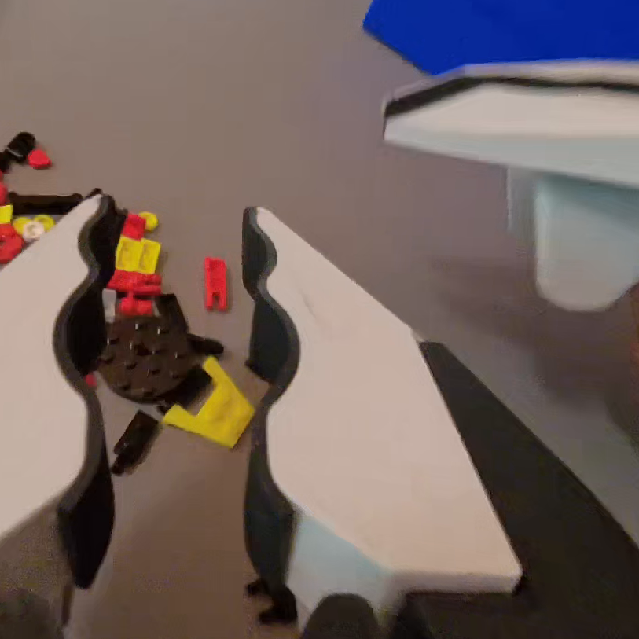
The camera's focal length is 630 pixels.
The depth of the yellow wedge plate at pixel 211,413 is 21.3 centimeters.
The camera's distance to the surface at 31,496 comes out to 6.7 centimeters.
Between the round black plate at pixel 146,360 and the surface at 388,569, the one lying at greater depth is the round black plate at pixel 146,360.
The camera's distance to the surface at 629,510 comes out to 28.3 centimeters.
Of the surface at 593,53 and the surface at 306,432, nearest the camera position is the surface at 306,432.
